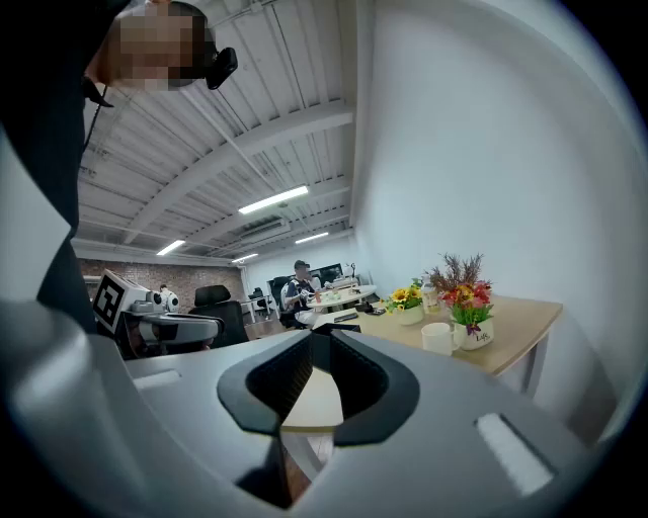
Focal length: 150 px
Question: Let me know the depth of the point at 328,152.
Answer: It's 231.1 cm away.

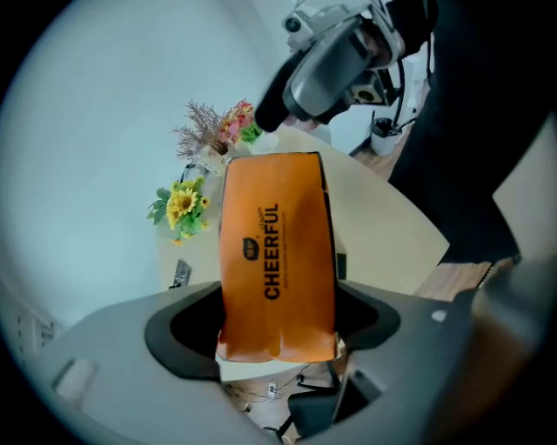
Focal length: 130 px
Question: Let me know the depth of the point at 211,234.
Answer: It's 46.0 cm away.

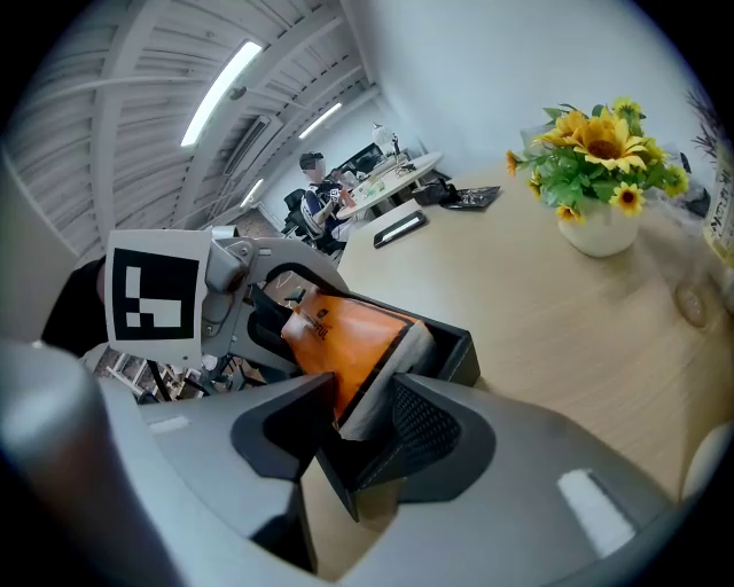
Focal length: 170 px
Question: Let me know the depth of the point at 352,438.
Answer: It's 8.5 cm away.

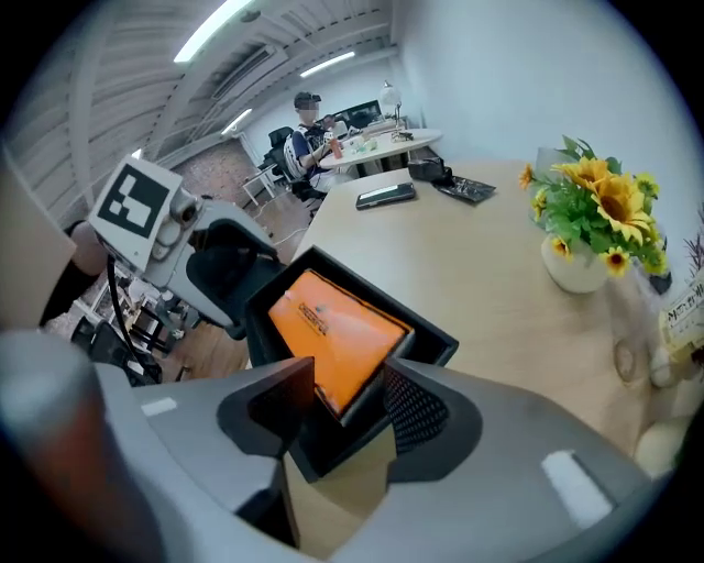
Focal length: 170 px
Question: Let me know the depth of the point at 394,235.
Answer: It's 32.7 cm away.

